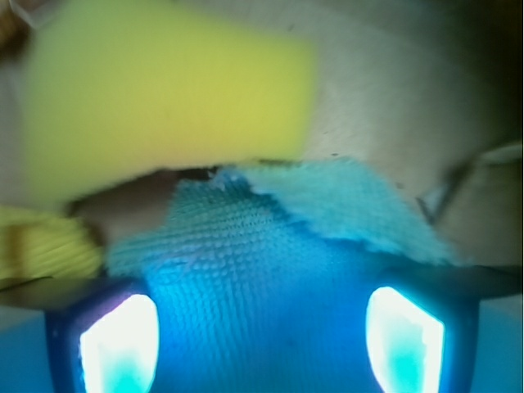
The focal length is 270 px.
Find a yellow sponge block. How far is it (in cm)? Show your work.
Position in the image: (142, 86)
Edges: (25, 103), (313, 103)
Span in pixels = 313 − 25 = 288 px
True span ≈ 9.1 cm
Distance = focal length × true span / span in pixels = 270 × 9.1 / 288 = 8.5 cm
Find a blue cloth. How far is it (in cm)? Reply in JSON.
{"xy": [266, 255], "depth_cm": 7.9}
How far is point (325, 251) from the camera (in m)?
0.080
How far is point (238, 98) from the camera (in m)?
0.084
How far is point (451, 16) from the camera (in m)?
0.081
